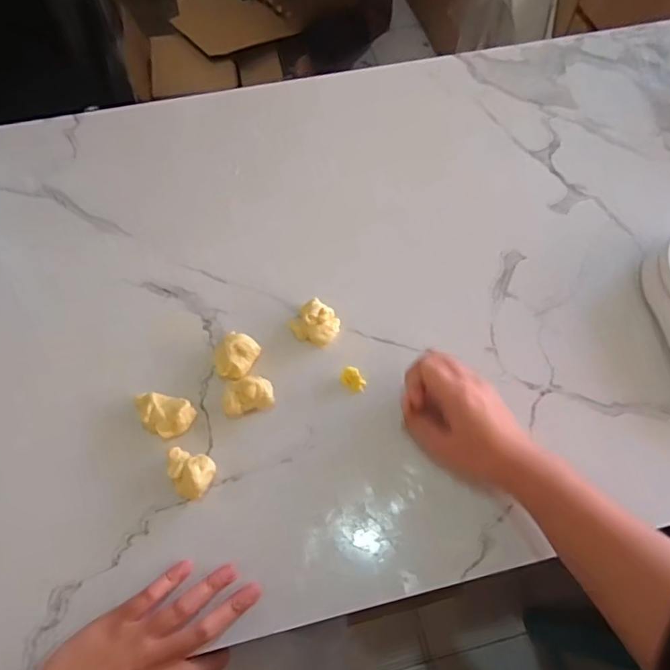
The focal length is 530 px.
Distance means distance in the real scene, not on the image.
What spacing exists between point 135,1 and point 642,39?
5.399ft

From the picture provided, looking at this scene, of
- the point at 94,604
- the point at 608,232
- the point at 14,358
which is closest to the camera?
the point at 94,604

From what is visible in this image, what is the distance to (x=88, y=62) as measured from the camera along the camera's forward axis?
132.0 centimetres

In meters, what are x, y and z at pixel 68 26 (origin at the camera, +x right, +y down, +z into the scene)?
(-0.600, -0.690, 1.230)

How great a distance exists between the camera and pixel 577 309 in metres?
0.519

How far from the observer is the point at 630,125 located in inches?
24.36

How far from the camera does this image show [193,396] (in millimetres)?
477

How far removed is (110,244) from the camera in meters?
0.549

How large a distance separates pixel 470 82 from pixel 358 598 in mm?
599

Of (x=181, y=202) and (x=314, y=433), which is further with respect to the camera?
(x=181, y=202)

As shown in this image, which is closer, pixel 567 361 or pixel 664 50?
pixel 567 361

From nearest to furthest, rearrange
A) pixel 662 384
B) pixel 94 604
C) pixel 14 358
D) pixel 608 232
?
pixel 94 604, pixel 662 384, pixel 608 232, pixel 14 358

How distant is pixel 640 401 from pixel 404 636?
2.688 feet

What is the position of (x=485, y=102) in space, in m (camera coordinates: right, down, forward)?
(0.183, -0.278, 0.649)

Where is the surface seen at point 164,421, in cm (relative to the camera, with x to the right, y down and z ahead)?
(-14.4, 7.5, 45.0)

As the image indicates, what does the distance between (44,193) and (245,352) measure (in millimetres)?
304

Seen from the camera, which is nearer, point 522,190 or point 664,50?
point 522,190

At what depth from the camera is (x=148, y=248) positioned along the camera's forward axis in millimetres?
551

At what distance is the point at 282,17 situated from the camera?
1.749 metres

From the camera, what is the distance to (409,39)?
193.2 cm

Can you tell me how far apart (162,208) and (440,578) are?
1.479ft

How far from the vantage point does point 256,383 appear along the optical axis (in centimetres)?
45.9

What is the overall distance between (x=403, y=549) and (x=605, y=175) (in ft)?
1.495
